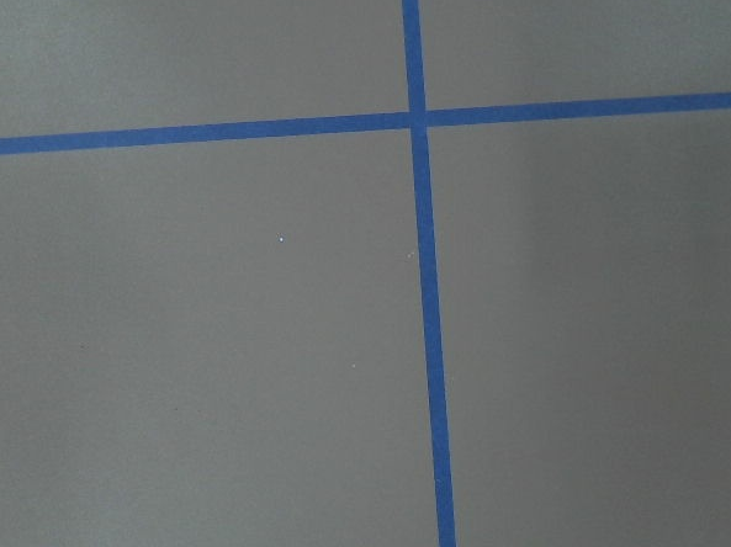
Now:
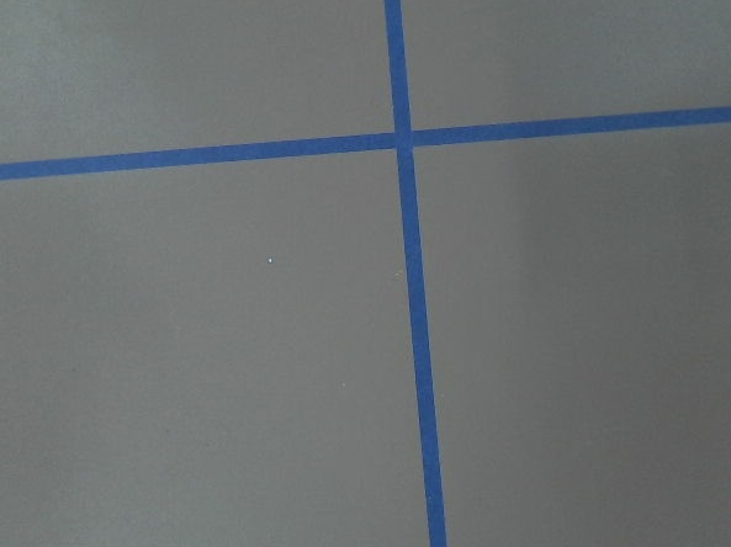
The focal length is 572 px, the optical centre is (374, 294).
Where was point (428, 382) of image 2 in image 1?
[438, 364]
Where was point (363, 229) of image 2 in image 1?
[375, 210]
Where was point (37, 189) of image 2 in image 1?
[46, 163]
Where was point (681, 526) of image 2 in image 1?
[689, 512]
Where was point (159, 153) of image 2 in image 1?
[170, 129]
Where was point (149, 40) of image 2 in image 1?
[161, 13]
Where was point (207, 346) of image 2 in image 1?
[217, 325]
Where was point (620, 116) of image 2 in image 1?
[637, 99]
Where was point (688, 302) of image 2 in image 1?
[701, 288]
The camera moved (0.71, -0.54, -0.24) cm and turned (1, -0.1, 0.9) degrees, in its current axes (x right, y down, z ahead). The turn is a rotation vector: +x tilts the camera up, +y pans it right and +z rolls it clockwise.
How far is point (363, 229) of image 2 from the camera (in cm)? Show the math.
Same point in image 1: (375, 210)
Lens distortion: small
Corrected for the turn = (375, 210) rotated by (-1, 0.1, -0.9) degrees = (375, 220)
Shift in x = 375 - 363 = 12 px
Pixels from centre = 375 - 374 = 1 px
Depth = (focal length * move right - pixels from centre * move ahead) / shift = (572 * 0.71 - 1 * (-0.24)) / 12 = (406.12 - (-0.24)) / 12 = 406.36 / 12 = 33.9 cm
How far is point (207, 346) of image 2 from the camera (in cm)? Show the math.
Same point in image 1: (217, 325)
Lens distortion: small
Corrected for the turn = (217, 325) rotated by (-1, 0.1, -0.9) degrees = (218, 337)
Shift in x = 218 - 207 = 11 px
Pixels from centre = 218 - 374 = -156 px
Depth = (focal length * move right - pixels from centre * move ahead) / shift = (572 * 0.71 - (-156) * (-0.24)) / 11 = (406.12 - 37.44) / 11 = 368.68 / 11 = 33.5 cm
